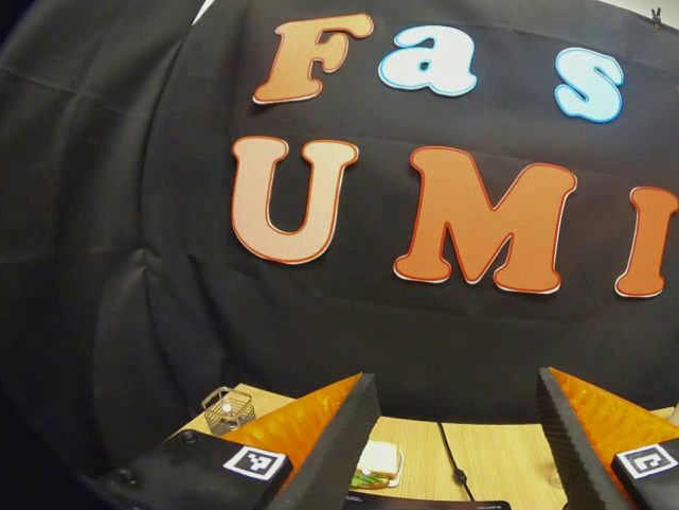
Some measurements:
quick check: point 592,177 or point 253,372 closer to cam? point 592,177
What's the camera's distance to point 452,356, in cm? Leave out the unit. 68.0
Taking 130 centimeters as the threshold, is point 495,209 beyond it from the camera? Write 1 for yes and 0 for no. 0
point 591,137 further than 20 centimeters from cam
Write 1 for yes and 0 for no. 1
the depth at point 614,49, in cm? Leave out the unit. 52.5
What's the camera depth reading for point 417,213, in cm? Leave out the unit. 66.1
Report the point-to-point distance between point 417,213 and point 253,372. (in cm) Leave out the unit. 64.7
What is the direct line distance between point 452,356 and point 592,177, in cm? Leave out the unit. 55.0
